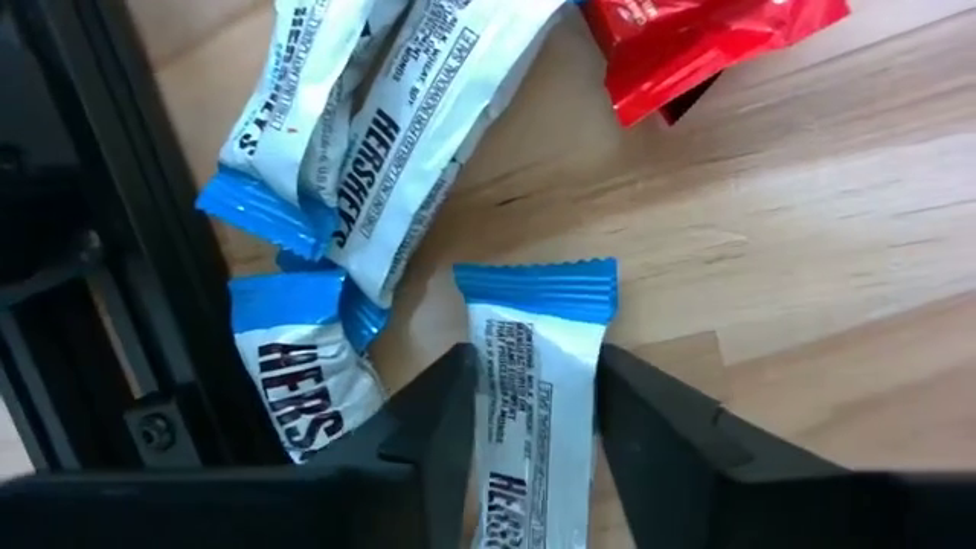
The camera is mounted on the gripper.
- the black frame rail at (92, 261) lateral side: Left
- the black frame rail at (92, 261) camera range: 11 centimeters
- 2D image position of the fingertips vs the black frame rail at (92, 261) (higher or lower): Lower
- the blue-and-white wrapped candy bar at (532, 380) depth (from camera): 9 centimeters
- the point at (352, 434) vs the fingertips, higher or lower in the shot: Lower
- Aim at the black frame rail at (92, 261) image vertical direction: Up
